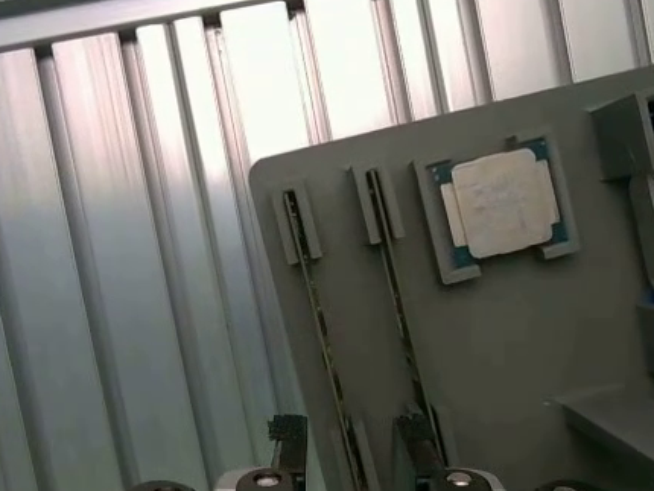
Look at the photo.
Prompt: Give me the range from the camera to the ram at pixel (323, 336). Use inches. Round it.
Response: Roughly 11 inches.

Prompt: Give me the range from the camera to the grey tray at pixel (519, 367). Use inches. Round it.
Response: Roughly 11 inches.

Prompt: Give me the range from the camera to the square silver processor chip at pixel (504, 204). Use inches. Round it.
Response: Roughly 10 inches.

Prompt: Give me the range from the camera to the spot at (247, 304). Use inches. Round it.
Response: Roughly 11 inches.

Prompt: Give me the range from the camera to the spot at (531, 263). Use inches. Round it.
Response: Roughly 11 inches.

Prompt: Give me the range from the camera to the spot at (370, 354). Use inches. Round it.
Response: Roughly 11 inches.

